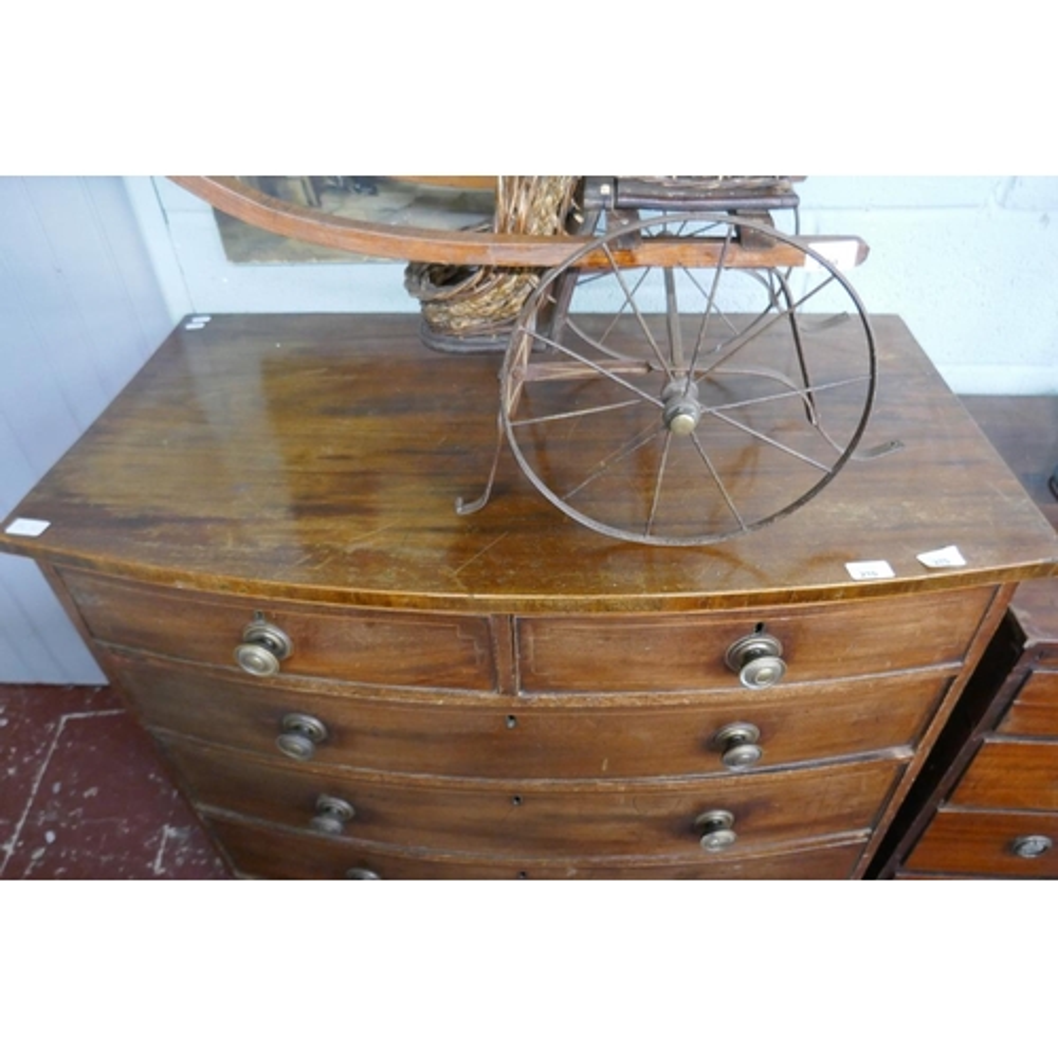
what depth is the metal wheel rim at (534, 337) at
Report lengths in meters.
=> 1.3 meters.
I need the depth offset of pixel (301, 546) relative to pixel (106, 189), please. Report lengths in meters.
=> -0.3 meters.
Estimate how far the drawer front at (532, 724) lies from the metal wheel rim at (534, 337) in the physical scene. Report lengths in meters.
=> 0.4 meters.
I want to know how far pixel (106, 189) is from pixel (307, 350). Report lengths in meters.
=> 0.3 meters.
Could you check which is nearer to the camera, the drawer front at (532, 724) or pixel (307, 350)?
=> The drawer front at (532, 724).
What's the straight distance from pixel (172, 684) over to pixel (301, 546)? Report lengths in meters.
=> 0.3 meters.
